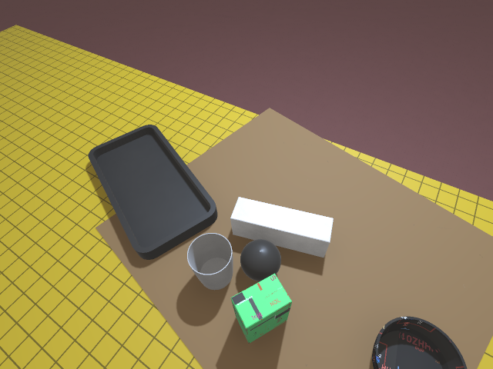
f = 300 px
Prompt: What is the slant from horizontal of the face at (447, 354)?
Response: 80 degrees

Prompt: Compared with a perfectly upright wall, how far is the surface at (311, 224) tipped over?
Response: 90 degrees

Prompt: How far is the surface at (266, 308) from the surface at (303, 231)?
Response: 12.9 cm

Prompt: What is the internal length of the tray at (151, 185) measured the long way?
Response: 24.9 cm

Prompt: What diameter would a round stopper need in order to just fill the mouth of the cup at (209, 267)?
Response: 5.5 cm

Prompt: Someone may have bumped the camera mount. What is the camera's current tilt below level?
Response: 52 degrees

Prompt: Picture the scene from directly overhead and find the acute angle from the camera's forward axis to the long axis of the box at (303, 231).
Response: 70 degrees

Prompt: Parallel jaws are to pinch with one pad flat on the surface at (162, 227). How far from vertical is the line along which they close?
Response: 0 degrees

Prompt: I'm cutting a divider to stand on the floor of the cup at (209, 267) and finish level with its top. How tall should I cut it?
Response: 6.7 cm

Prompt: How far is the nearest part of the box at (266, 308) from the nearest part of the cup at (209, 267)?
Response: 3.8 cm

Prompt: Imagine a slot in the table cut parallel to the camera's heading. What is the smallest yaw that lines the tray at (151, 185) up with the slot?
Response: 32 degrees

